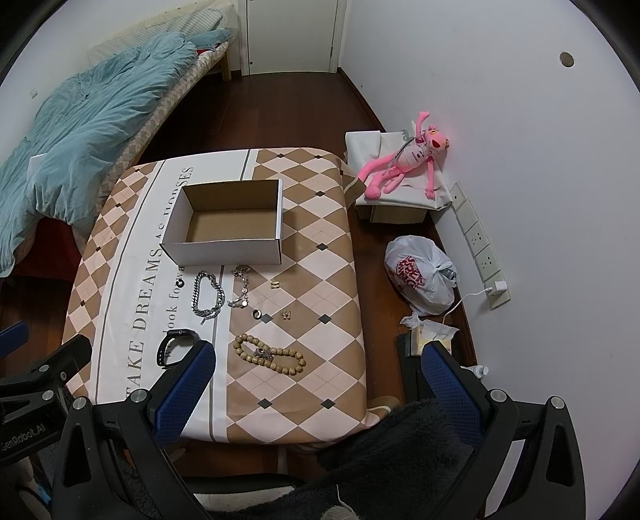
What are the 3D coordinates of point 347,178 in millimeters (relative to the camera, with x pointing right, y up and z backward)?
(73, 228, -569)

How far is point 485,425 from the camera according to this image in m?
0.054

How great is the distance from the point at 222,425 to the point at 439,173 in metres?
0.986

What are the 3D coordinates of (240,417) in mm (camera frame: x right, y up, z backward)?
(-103, -194, -277)

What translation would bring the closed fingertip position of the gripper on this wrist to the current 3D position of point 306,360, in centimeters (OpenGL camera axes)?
(-1.7, -8.4, -19.1)

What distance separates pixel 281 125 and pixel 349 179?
3.439 feet

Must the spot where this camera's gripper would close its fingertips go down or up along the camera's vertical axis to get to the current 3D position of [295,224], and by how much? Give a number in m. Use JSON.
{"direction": "up", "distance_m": 0.119}

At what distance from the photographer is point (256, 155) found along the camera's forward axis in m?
0.502

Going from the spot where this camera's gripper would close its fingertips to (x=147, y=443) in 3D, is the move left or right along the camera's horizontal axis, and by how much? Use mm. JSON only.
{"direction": "left", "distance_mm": 48}

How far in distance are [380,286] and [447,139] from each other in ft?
2.007

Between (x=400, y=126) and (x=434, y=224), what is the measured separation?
57.1 cm

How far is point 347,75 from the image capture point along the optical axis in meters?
1.684

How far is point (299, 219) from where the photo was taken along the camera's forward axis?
1.397 feet

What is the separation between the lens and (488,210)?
604 millimetres

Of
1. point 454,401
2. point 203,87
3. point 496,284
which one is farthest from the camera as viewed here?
point 203,87

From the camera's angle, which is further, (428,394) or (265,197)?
(428,394)

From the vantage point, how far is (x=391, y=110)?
1097 mm

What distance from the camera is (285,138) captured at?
1.254m

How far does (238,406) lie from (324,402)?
0.116m

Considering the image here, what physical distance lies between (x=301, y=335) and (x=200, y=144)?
4.531 ft

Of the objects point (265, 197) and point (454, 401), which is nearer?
point (454, 401)

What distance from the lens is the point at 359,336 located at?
0.345 meters

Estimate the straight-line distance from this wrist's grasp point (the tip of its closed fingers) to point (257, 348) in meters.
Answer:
0.222

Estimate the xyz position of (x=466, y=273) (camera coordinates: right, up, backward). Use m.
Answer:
(0.517, -0.005, -0.750)

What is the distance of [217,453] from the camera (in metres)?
0.568

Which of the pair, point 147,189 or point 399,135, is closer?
point 147,189

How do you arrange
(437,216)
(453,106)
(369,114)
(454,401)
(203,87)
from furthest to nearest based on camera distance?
(203,87), (369,114), (437,216), (453,106), (454,401)
